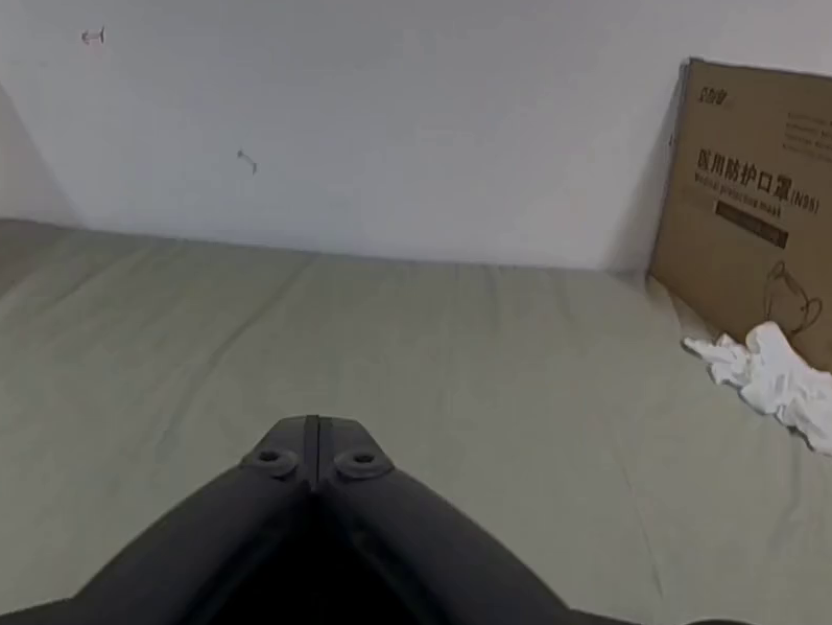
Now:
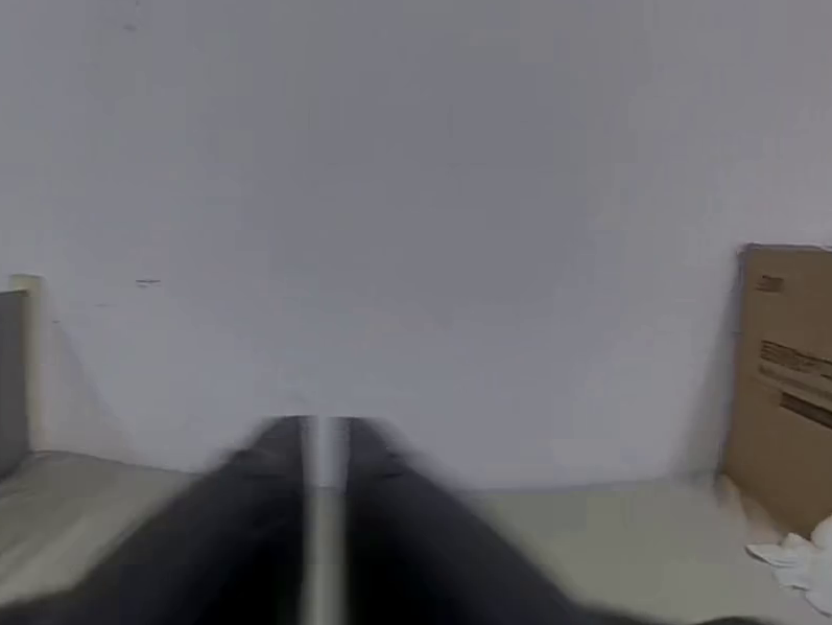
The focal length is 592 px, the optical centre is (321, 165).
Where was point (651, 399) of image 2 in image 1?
[588, 190]
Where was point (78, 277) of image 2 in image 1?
[20, 37]
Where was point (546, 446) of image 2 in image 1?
[484, 223]
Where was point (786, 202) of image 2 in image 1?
[734, 25]
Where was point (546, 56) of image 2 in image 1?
out of view
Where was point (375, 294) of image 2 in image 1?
[325, 53]
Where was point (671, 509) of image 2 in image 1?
[604, 297]
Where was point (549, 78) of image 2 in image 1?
out of view
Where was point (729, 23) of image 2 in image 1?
out of view
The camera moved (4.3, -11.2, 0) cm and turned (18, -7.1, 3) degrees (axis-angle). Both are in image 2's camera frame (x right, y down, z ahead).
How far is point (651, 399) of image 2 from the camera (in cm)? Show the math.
Match in image 1: (588, 190)
Lens distortion: too large to triangulate
Depth by eye ≈ 105.5 cm
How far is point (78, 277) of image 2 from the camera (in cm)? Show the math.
Match in image 1: (20, 37)
Lens distortion: too large to triangulate
Depth by eye ≈ 121.0 cm
